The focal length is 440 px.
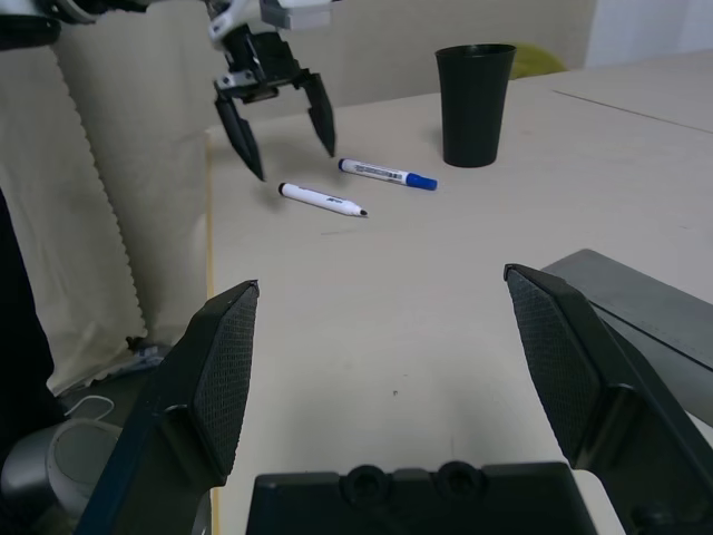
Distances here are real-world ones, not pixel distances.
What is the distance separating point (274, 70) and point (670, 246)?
1.173 ft

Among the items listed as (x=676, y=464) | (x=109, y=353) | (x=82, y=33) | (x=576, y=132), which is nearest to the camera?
(x=676, y=464)

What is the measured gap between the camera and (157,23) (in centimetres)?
92.0

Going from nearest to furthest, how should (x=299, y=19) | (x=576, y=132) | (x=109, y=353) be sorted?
(x=299, y=19)
(x=576, y=132)
(x=109, y=353)

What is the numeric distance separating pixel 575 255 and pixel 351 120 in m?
0.476

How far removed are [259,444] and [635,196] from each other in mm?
414

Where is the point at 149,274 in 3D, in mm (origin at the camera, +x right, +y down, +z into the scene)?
(-539, 20, 1177)

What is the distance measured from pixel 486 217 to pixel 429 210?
0.181ft

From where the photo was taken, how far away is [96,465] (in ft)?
1.026

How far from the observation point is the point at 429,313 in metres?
0.303

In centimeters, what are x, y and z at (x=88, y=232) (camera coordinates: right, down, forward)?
(-62.7, -8.3, 104.4)

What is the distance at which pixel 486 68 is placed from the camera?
1.462 feet

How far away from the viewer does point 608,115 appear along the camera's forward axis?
2.096 ft

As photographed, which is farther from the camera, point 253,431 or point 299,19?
point 299,19

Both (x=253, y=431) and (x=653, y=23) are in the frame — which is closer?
(x=253, y=431)

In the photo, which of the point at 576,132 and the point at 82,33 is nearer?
the point at 576,132

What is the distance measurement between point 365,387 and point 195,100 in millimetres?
965

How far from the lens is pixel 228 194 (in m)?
0.505

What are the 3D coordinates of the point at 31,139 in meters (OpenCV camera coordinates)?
(-0.666, -0.266, 0.909)

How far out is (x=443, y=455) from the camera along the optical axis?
0.213 meters

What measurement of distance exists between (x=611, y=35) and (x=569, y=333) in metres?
1.450

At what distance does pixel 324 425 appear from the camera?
23.4cm

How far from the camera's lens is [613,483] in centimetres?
8.4
